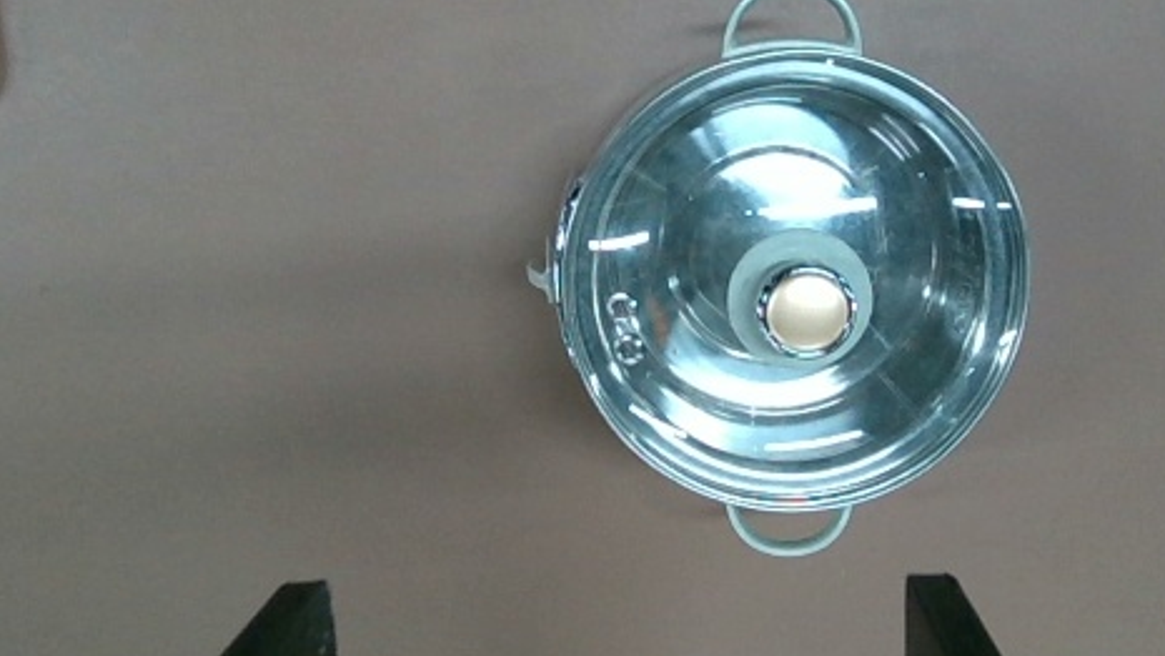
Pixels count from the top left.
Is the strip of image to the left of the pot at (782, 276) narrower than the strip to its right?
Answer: No
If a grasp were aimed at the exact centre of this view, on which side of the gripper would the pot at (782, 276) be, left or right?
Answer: Right
